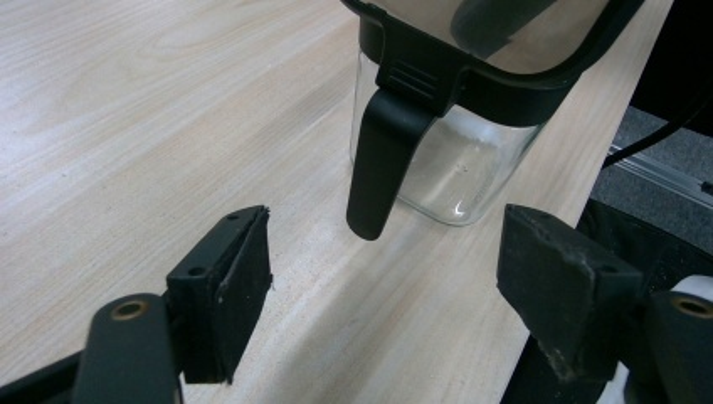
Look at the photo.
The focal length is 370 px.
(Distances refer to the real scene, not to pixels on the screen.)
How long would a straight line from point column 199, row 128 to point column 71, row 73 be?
They're about 8.9 centimetres apart.
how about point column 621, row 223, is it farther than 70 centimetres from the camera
no
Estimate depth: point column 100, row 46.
Maybe 22.4 centimetres.
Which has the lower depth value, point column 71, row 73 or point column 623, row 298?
Point column 623, row 298 is the nearer one.
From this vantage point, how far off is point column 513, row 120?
10.8 centimetres, roughly.
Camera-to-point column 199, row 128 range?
Around 19.3 centimetres.
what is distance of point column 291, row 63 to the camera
Its depth is about 23.1 centimetres.
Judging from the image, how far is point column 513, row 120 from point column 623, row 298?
Around 6.0 centimetres, point to point.
